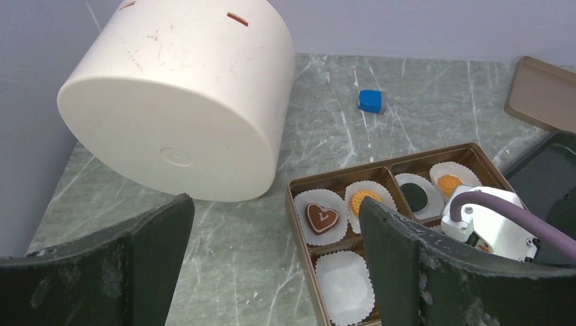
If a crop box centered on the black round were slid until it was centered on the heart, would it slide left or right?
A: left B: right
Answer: A
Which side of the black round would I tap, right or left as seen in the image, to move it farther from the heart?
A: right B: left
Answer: B
